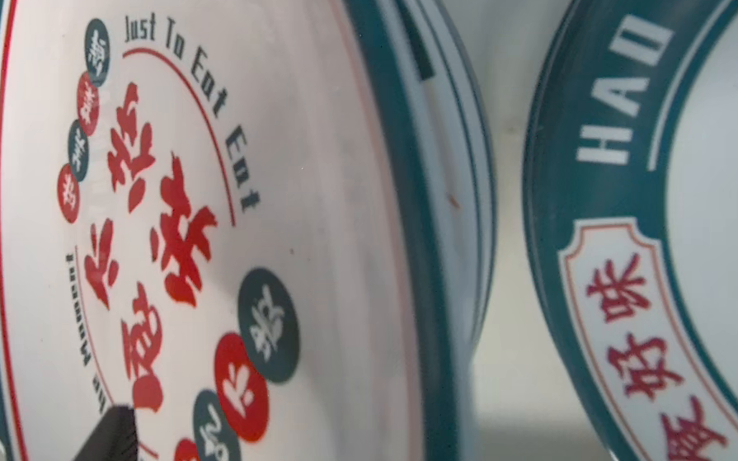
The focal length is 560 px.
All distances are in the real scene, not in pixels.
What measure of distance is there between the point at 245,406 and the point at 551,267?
0.252ft

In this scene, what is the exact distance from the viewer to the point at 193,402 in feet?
0.39

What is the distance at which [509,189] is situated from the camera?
0.17 metres

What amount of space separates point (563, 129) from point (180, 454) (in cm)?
10.8

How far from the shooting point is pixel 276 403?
101 mm

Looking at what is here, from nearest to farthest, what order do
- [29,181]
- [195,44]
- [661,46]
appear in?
1. [195,44]
2. [661,46]
3. [29,181]

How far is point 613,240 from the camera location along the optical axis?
0.14 metres

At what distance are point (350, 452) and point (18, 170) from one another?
5.42 inches

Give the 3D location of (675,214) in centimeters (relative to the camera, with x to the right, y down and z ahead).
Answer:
(6.5, -0.5, 14.2)

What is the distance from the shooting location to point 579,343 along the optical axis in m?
0.15

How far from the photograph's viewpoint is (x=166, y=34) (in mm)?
105

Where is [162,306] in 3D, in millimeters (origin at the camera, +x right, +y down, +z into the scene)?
(-46, 16, 122)

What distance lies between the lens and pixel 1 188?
6.51 inches

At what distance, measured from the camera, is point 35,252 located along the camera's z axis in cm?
16.1

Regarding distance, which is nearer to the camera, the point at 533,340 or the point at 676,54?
the point at 676,54

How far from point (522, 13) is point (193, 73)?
94mm

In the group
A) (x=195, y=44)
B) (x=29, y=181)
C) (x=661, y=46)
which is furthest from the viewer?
(x=29, y=181)

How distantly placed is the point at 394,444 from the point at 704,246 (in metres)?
0.10

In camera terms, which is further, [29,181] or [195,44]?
[29,181]

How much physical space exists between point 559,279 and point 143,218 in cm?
9.7

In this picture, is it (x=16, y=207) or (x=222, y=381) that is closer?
(x=222, y=381)

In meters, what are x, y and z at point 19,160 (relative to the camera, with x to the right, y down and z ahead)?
(-0.111, -0.019, 0.158)

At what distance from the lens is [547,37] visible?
0.505ft
